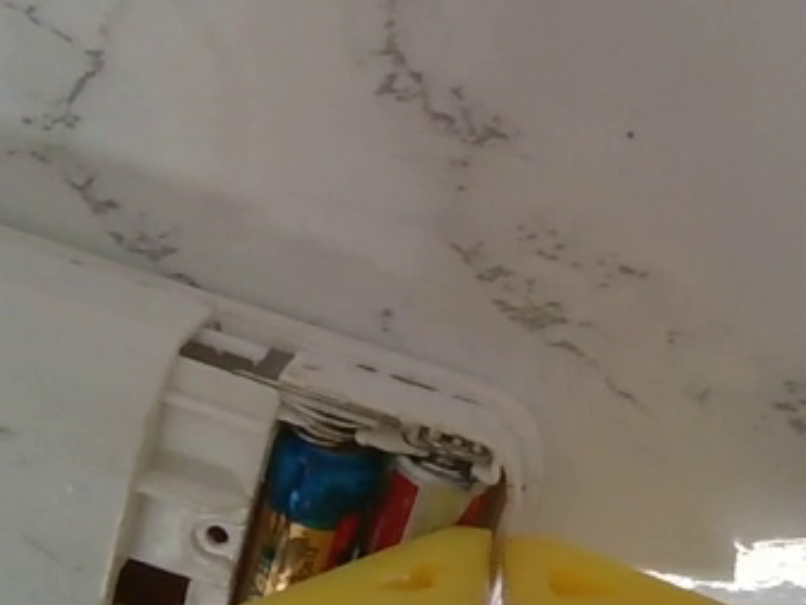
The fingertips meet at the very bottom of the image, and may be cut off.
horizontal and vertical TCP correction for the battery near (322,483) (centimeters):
1.6 to the left, then 1.3 up
